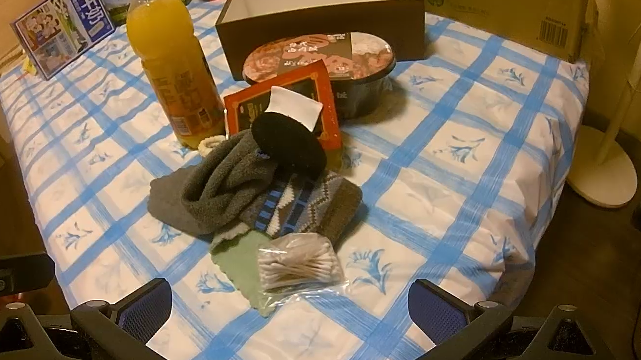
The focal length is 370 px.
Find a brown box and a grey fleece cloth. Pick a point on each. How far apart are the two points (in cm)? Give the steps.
Brown box: pixel (338, 8), depth ≈ 51.3 cm
Grey fleece cloth: pixel (199, 199), depth ≈ 39.2 cm
Offset across the image ≈ 34.2 cm
Depth offset = 51.3 - 39.2 = 12.1 cm
Straight-line distance = √(offset across the image² + depth offset²) = √(34.2² + 12.1²) = 36.3 cm
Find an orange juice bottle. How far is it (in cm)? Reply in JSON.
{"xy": [161, 36], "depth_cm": 41.1}
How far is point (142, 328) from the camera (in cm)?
10.3
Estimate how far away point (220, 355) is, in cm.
33.4
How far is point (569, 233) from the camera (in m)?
0.839
